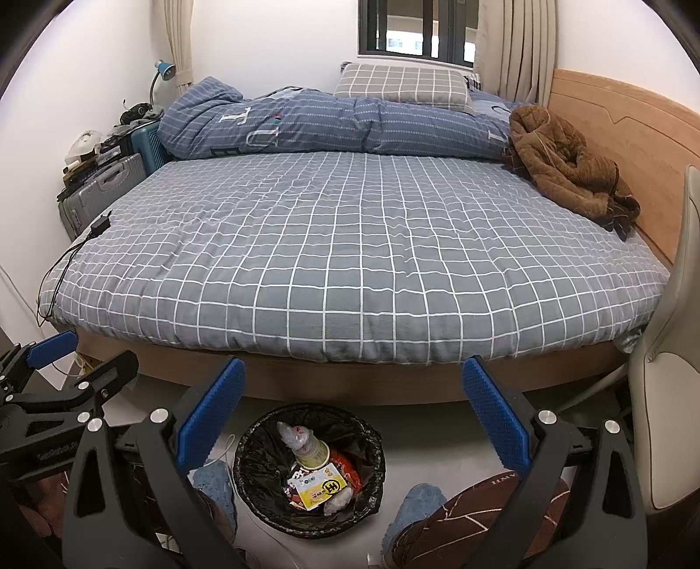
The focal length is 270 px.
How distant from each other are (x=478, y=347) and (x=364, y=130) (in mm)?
872

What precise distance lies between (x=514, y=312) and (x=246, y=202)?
607 mm

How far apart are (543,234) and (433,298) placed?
368 millimetres

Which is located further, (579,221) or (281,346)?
(579,221)

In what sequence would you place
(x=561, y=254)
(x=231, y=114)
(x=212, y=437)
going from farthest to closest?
(x=231, y=114) → (x=561, y=254) → (x=212, y=437)

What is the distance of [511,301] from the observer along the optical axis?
1.198 feet

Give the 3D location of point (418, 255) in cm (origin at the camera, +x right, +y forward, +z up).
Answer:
(10.3, 43.7, 4.9)

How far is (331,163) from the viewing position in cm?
85.8

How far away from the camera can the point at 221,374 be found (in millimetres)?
90

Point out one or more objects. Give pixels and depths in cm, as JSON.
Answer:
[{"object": "round trash bin", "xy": [253, 442], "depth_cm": 44.9}, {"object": "yellow wrapper", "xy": [321, 486], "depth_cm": 48.6}, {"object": "bed", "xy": [350, 244], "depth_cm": 45.4}]

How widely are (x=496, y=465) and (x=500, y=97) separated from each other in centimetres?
166.2

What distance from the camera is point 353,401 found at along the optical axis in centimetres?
49.5

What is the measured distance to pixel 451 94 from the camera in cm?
87.3

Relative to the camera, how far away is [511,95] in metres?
1.035

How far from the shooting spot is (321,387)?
45.6cm

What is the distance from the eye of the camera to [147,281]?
0.380 metres

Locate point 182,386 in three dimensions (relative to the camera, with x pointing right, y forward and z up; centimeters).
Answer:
(-61.7, 76.1, -35.9)

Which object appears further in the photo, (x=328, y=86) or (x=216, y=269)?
(x=328, y=86)
